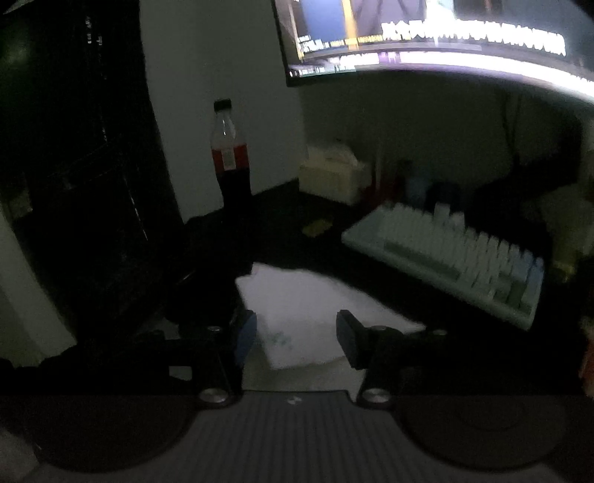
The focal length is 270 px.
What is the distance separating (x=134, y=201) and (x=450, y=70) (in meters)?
1.25

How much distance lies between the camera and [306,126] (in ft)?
2.50

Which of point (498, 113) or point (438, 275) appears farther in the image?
point (498, 113)

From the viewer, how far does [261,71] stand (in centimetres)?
76.0

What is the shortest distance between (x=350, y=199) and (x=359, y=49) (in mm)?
305

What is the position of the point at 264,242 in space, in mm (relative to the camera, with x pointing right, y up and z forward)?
(-48, 7, 459)

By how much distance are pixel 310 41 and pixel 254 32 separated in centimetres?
53.4

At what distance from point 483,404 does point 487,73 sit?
1.021ft

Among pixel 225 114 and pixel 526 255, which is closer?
pixel 526 255

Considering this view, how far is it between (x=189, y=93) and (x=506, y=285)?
50.42 inches

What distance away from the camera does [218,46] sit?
0.84m

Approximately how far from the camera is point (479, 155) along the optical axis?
0.45 meters

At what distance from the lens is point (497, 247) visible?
0.33 metres

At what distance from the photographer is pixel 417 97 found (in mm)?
494

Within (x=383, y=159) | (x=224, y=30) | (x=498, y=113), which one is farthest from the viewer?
(x=224, y=30)

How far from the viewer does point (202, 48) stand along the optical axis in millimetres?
906

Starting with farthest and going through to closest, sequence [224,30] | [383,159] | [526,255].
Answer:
[224,30], [383,159], [526,255]

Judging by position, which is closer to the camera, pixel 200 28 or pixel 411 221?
pixel 411 221

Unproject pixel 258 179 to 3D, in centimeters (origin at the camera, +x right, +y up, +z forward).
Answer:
(-13.2, 25.1, 101.5)

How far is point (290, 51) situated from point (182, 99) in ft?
2.87

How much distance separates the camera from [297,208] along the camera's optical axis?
559mm

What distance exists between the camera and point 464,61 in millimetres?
208

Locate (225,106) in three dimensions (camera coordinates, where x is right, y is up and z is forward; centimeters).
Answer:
(-11.2, 23.0, 40.6)
